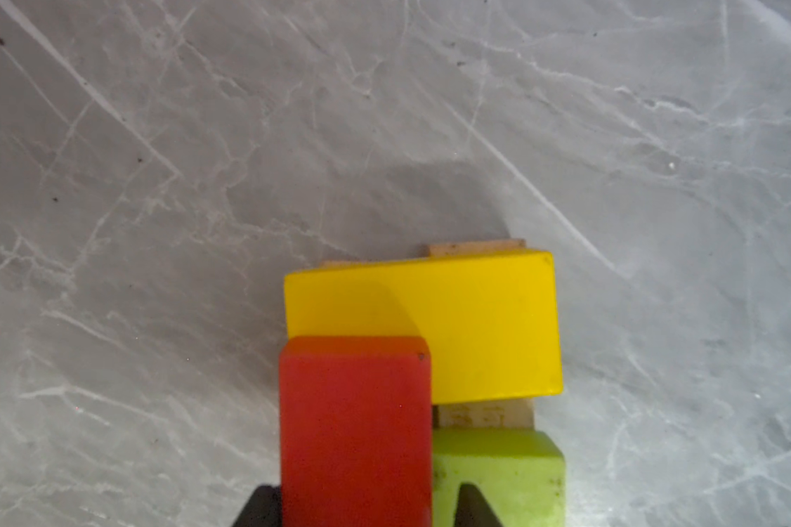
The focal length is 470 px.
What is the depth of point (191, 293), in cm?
13.7
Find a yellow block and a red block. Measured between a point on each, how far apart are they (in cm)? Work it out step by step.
Yellow block: at (479, 305), depth ~ 10.6 cm
Red block: at (352, 381), depth ~ 8.9 cm
Difference in the image plane ~ 3.0 cm
Depth difference = 10.6 - 8.9 = 1.7 cm
Straight-line distance = sqrt(difference in the image plane**2 + depth difference**2) = sqrt(3.0**2 + 1.7**2) = 3.4 cm
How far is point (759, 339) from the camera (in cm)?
13.3
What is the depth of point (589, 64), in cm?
13.2
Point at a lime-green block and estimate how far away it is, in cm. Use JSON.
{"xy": [512, 463], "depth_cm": 10.6}
